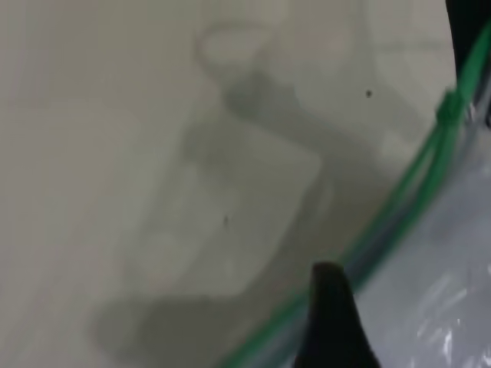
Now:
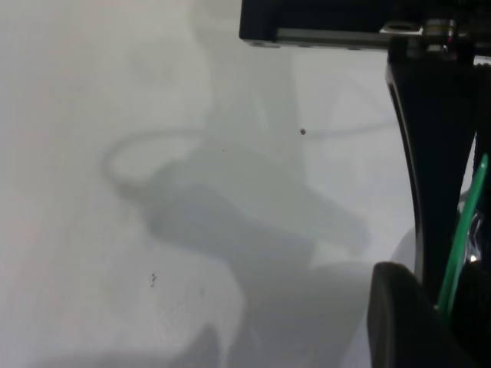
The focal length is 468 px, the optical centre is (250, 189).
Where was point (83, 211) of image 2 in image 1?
[170, 160]
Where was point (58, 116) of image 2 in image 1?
[152, 77]
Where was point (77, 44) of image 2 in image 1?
[168, 11]
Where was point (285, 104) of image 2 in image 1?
[352, 70]
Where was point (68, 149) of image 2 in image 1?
[159, 105]
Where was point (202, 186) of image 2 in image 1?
[271, 144]
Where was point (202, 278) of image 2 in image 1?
[268, 224]
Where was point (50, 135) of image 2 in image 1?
[145, 93]
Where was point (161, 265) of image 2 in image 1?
[233, 210]
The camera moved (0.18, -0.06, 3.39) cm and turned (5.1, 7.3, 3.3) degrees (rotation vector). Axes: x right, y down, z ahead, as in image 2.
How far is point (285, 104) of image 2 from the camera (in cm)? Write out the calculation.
In image 1: (352, 70)
Lens distortion: small
With the camera's turn undone = (352, 70) rotated by (-5.1, -7.3, -3.3) degrees = (284, 112)
Disparity in y = 112 - 104 = 8 px, too small to triangulate
Depth by eye ~ 31.0 cm
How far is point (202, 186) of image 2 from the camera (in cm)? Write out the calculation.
In image 1: (271, 144)
Lens distortion: small
With the camera's turn undone = (271, 144) rotated by (-5.1, -7.3, -3.3) degrees = (210, 186)
Disparity in x = 210 - 202 = 8 px, too small to triangulate
Depth by eye ~ 27.5 cm
